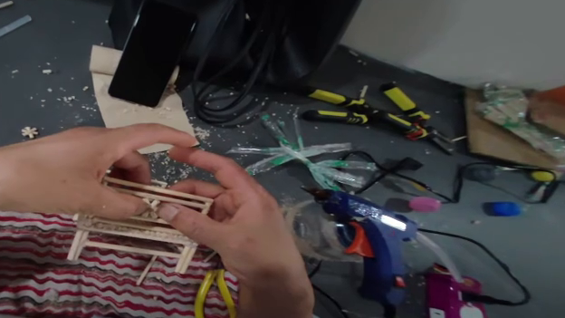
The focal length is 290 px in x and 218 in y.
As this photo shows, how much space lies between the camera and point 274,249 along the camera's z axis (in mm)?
205

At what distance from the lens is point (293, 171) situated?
49.0 centimetres

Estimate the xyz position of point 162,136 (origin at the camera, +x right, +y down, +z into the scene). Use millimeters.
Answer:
(-70, -22, 181)

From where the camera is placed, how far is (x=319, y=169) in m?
0.493

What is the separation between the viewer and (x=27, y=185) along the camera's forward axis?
10.4 centimetres

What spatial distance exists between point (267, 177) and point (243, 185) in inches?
9.31

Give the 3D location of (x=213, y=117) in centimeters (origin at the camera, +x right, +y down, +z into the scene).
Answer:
(-8.9, -8.2, 43.1)

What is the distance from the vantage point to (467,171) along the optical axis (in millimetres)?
737

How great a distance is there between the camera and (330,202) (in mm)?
306

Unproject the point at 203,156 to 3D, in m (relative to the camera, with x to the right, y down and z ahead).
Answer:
(-0.054, -0.004, 0.227)

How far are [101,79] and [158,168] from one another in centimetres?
17.6

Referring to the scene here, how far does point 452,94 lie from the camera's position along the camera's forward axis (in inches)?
31.53

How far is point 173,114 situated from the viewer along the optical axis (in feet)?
1.275

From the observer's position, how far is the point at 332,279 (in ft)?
1.465

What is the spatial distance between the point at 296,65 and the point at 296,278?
37.0cm

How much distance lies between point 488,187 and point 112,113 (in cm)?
69.4

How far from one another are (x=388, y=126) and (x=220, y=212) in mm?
487
